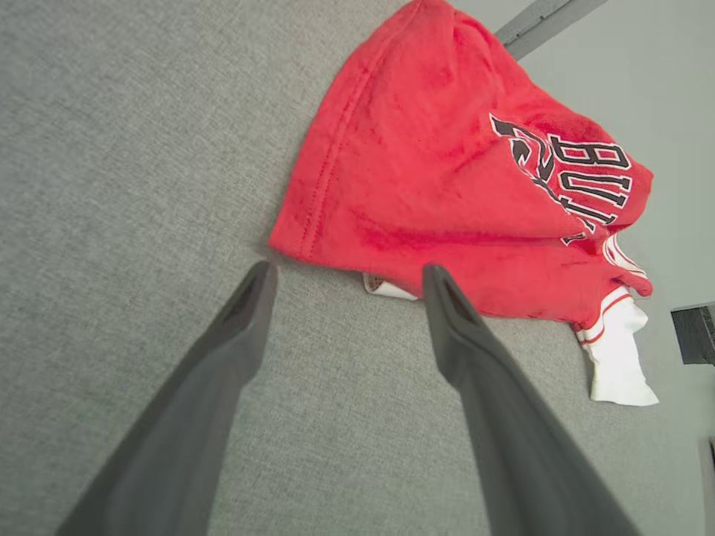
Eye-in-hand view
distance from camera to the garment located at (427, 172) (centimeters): 21
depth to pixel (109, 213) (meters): 0.12
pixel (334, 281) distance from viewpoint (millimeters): 176
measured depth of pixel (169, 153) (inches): 5
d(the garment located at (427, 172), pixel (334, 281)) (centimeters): 9
